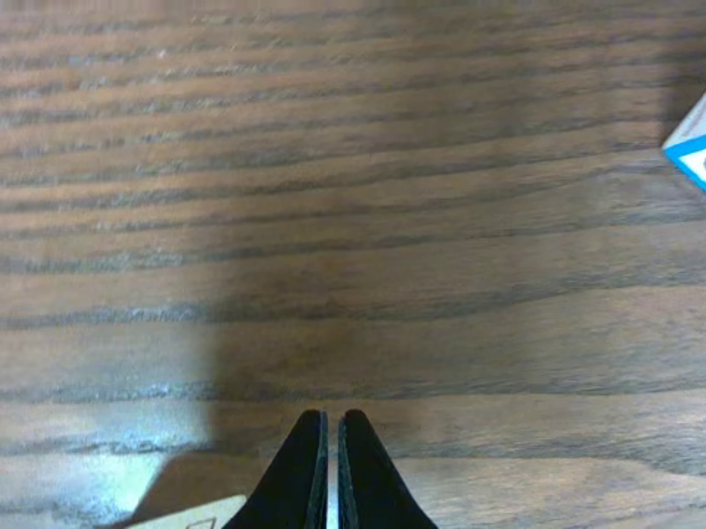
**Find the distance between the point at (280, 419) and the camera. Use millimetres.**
108

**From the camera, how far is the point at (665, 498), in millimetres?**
116

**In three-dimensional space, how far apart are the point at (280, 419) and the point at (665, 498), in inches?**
3.7

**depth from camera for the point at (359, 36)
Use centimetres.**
10.9

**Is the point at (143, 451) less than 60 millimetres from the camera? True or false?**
False

